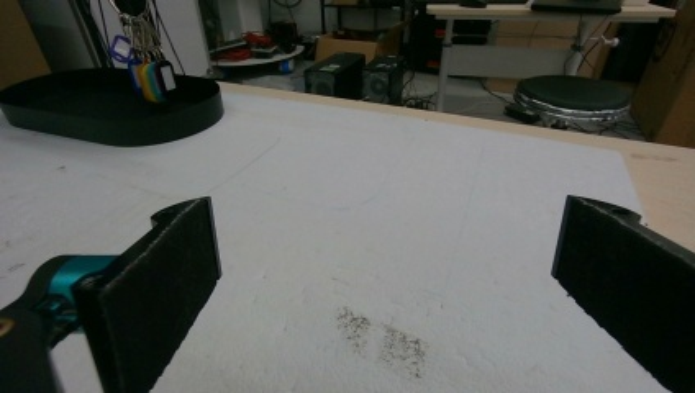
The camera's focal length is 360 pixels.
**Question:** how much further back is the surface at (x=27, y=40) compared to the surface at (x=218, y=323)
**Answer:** Approx. 1.209 metres.

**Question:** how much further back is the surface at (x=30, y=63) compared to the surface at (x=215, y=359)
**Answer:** Approx. 1.249 metres.

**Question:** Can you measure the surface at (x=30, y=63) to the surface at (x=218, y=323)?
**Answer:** Approx. 1.826 metres.

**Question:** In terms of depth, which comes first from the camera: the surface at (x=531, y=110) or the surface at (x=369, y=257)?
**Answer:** The surface at (x=369, y=257).

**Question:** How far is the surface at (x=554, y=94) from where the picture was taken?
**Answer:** Approx. 1.115 metres.

